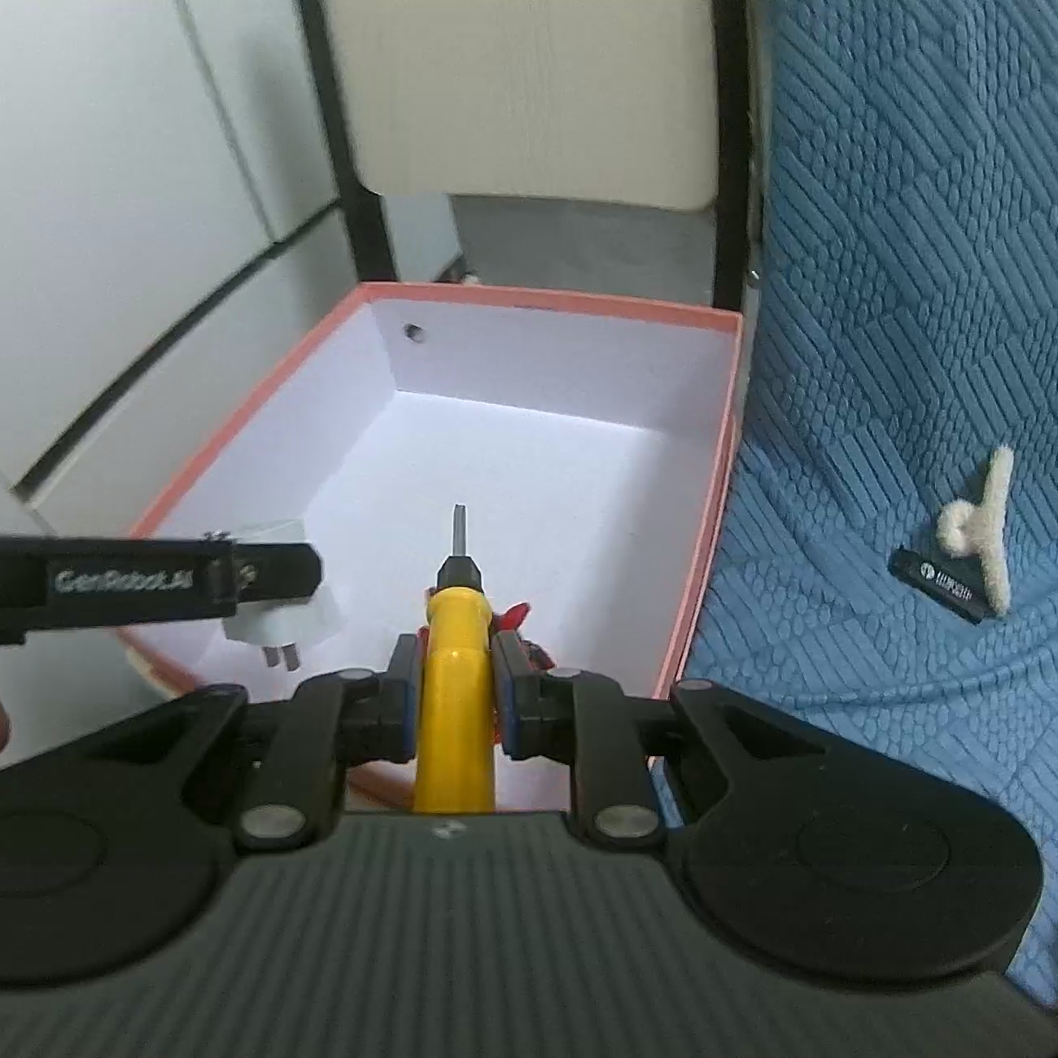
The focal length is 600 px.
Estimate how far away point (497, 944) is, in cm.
4.1
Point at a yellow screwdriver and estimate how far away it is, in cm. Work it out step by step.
Position in the image: (455, 660)
Edges: (424, 659), (491, 659)
Size in the image = 491 − 424 = 67 px
Actual size ≈ 1.4 cm
Depth = focal length × actual size / size in the image = 600 × 1.4 / 67 = 12.5 cm
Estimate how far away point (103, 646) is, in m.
0.471
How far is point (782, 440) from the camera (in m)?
0.380
